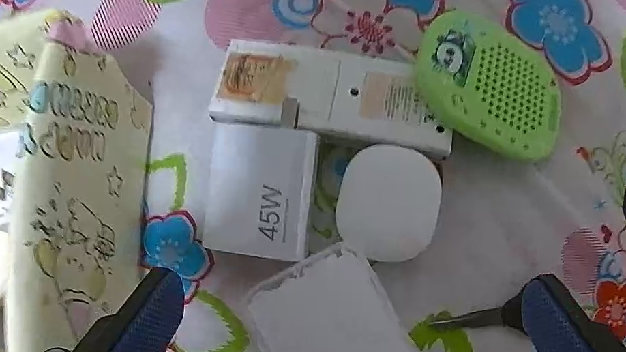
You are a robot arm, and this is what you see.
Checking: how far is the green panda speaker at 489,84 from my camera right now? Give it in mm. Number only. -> 206
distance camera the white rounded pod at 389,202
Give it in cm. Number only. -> 19.0
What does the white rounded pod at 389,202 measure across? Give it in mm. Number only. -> 47
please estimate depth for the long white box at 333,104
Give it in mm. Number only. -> 202
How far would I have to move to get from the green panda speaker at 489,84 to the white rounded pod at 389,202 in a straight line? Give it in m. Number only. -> 0.081
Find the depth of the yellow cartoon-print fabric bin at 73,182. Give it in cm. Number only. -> 13.2
